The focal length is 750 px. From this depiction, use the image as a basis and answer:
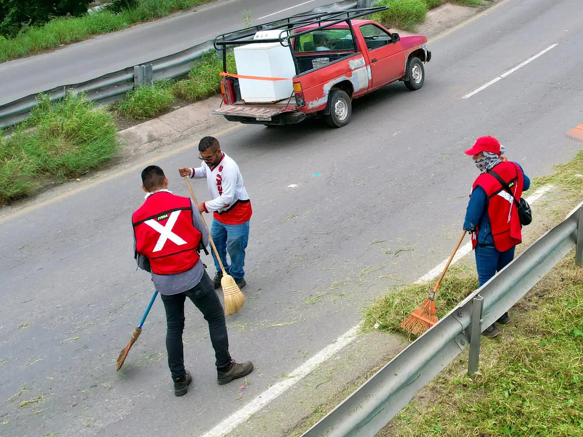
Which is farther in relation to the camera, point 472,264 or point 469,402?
point 472,264

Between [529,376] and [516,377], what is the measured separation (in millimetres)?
95

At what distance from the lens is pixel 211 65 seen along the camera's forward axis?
14.1 m

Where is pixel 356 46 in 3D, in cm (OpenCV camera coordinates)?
(108, -288, 1230)

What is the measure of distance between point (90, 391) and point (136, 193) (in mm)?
4364

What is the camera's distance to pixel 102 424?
19.3 feet

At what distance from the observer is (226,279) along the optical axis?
272 inches

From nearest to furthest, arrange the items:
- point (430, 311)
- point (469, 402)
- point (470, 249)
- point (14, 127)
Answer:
point (469, 402) → point (430, 311) → point (470, 249) → point (14, 127)

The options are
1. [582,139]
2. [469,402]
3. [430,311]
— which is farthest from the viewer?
[582,139]

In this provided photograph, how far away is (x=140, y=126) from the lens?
12.6m

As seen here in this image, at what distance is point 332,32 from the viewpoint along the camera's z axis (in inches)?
476

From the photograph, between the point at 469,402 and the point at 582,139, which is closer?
the point at 469,402

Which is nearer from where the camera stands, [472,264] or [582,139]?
[472,264]

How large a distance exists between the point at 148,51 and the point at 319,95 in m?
9.53

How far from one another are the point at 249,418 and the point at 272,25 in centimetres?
759

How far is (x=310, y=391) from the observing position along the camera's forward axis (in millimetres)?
5824

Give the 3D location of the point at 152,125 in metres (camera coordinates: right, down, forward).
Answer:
(-2.20, -1.53, 12.58)

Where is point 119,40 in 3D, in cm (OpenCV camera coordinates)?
(-473, -504, 2169)

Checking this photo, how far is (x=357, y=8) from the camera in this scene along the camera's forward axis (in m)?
12.9

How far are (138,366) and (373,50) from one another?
7.80 m

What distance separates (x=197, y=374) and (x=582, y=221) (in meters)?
3.44

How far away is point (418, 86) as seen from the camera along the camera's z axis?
1374 cm

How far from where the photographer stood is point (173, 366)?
5.98 metres
